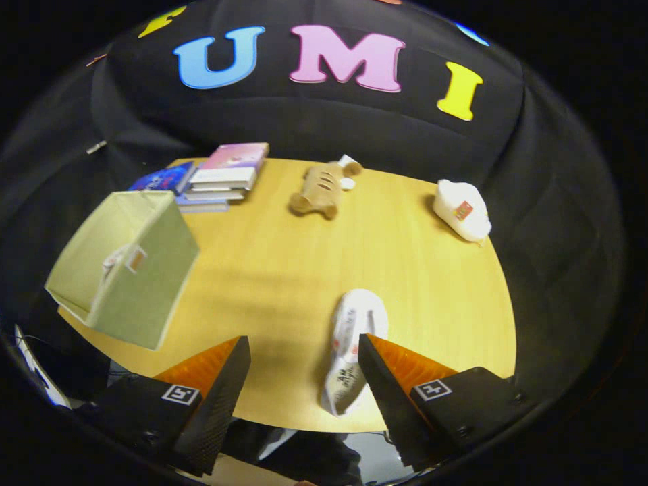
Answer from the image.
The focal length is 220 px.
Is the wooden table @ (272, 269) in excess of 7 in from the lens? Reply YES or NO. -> YES.
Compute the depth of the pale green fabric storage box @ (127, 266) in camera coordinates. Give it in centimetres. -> 21.1
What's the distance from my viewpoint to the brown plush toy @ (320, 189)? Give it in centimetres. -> 50.0
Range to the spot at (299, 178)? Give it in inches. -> 25.1
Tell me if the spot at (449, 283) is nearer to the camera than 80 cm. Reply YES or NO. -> YES.
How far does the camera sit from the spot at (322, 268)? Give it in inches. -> 16.7
